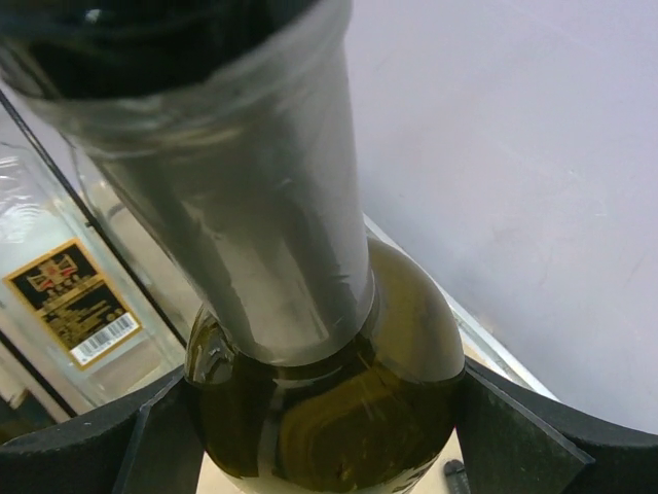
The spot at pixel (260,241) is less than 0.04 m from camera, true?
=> no
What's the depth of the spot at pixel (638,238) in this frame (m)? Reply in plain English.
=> The spot at pixel (638,238) sits 0.272 m from the camera.
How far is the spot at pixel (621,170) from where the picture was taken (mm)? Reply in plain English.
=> The estimated depth of the spot at pixel (621,170) from the camera is 261 mm.
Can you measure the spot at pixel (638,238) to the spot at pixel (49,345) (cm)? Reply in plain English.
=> distance from the spot at pixel (638,238) to the spot at pixel (49,345) is roughly 36.6 cm
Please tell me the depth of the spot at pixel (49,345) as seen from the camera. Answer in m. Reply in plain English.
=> The estimated depth of the spot at pixel (49,345) from the camera is 0.267 m.
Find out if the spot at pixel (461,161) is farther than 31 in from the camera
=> no
